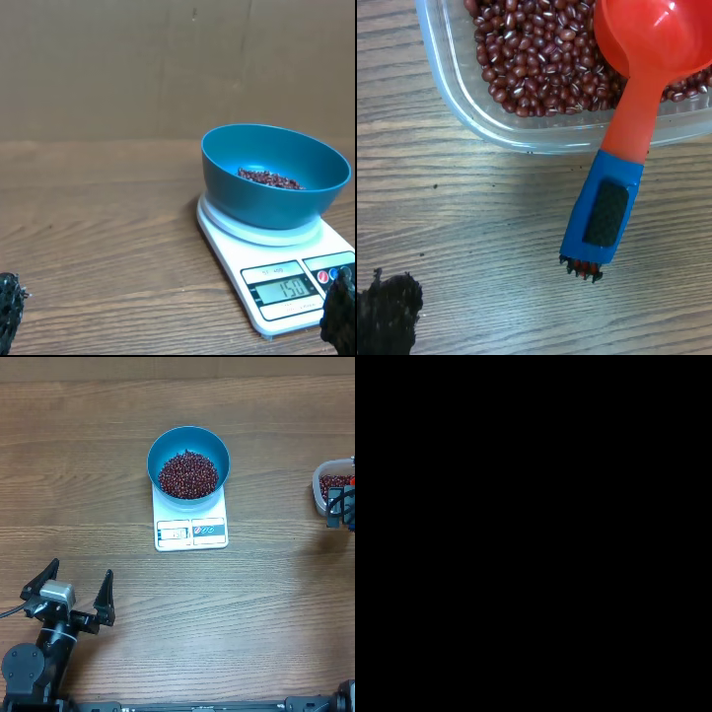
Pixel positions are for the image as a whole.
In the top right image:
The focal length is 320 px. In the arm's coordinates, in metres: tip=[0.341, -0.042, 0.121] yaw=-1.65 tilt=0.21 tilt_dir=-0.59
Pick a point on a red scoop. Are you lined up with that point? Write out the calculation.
Red scoop: at (662, 29)
Where the gripper would land: (569, 239)
Error right in the image ≈ 0.043 m
Error up in the image ≈ 0.087 m
Image right, in the arm's axes = (cos(yaw), sin(yaw)) = (cos(-1.65), sin(-1.65)) = (-0.079, -0.997)
Image up, in the arm's axes = (-sin(yaw), cos(yaw)) = (0.997, -0.079)
Move = error right · image right + error up · image up = 0.043 · (-0.079, -0.997) + 0.087 · (0.997, -0.079) = (0.083, -0.050) m
New position = tip + move = (0.341, -0.042) + (0.083, -0.050) = (0.424, -0.092) m
Length of the move = √(0.083² + (-0.050)²) = 0.097 m
Lined up (within 0.02 m)? 0.097 ≥ 0.02, so no
